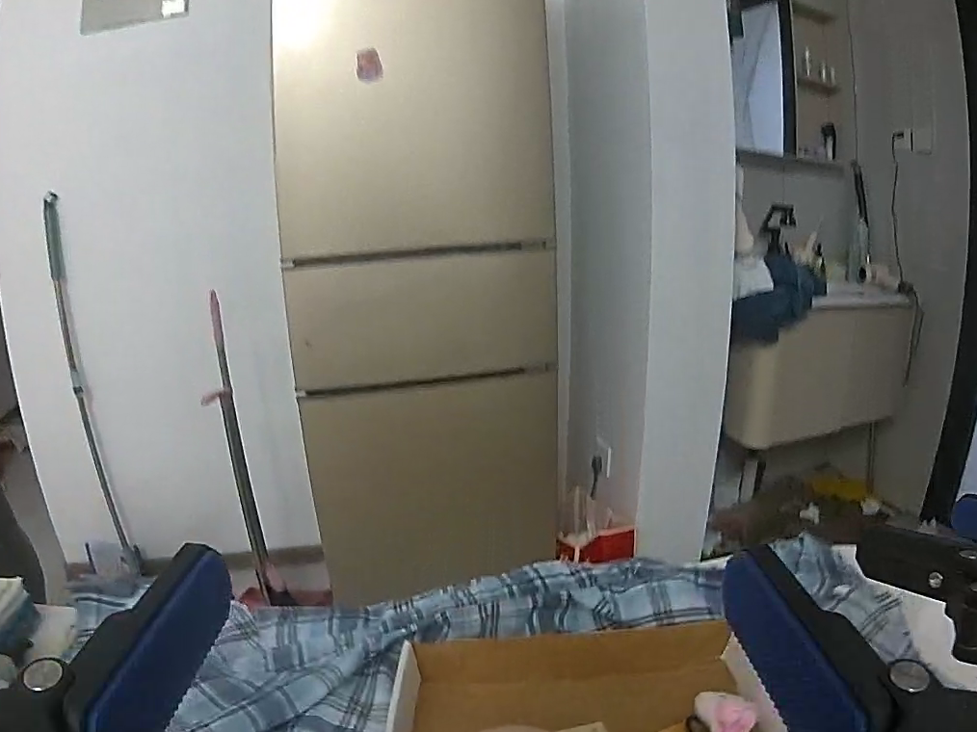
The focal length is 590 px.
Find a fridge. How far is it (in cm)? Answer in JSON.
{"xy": [407, 28], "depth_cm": 94.4}
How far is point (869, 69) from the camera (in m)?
1.650
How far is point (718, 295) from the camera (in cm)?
133.6
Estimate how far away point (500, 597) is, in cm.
42.8
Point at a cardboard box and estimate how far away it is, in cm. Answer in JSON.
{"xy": [636, 685], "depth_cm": 36.9}
